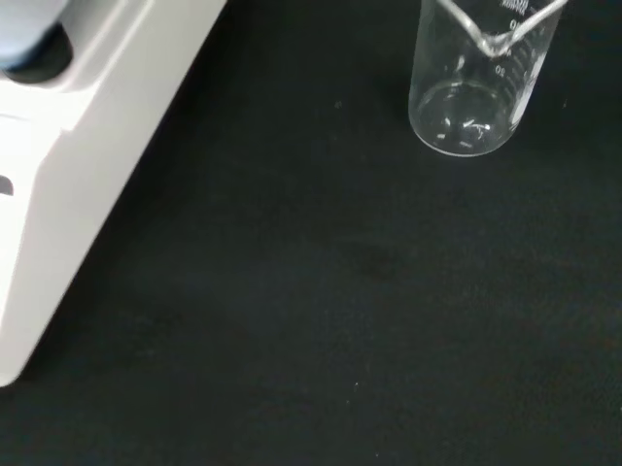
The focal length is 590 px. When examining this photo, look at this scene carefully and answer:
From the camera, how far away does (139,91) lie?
0.814 feet

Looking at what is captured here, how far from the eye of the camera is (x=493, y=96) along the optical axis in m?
0.230

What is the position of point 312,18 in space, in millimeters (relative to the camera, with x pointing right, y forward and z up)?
(-1, 314, 113)

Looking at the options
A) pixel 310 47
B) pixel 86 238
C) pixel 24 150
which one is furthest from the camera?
pixel 310 47

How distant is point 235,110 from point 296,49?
0.049m

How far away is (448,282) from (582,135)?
0.098 metres

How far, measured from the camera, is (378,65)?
296mm

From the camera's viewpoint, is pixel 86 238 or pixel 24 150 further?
pixel 86 238

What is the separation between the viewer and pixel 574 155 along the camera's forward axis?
0.263 m

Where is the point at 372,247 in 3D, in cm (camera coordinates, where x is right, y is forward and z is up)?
(2.4, 24.5, -0.5)

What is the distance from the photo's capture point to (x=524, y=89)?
23.4 centimetres

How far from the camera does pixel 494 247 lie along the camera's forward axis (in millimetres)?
242

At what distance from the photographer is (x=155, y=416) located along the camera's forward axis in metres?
0.214

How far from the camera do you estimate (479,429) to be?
20.7cm

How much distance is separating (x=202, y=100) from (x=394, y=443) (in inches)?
7.09

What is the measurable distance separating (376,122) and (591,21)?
5.01 inches

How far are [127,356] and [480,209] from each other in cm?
15.4

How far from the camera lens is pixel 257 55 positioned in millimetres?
302

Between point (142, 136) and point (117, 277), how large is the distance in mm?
62

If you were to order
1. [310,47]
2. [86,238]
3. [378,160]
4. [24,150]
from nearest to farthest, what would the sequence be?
[24,150] → [86,238] → [378,160] → [310,47]

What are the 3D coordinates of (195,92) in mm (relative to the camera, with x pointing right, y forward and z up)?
(-58, 292, 69)

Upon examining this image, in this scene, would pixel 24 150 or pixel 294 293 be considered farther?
pixel 294 293

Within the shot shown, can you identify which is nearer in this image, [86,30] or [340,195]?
[86,30]
